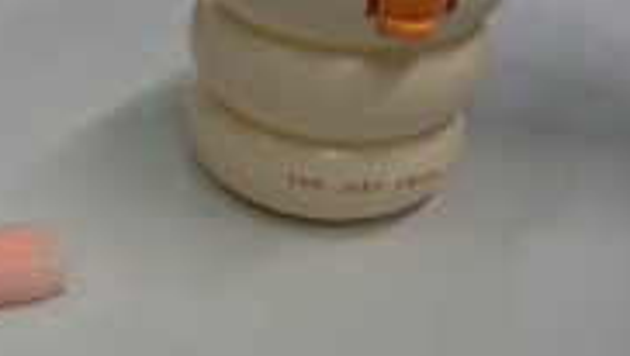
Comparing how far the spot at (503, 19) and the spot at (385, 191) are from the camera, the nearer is the spot at (385, 191).
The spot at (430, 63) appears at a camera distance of 0.240m.
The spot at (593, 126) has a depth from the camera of 0.353m.
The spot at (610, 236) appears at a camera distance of 0.287m.
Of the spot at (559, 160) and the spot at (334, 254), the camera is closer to the spot at (334, 254).
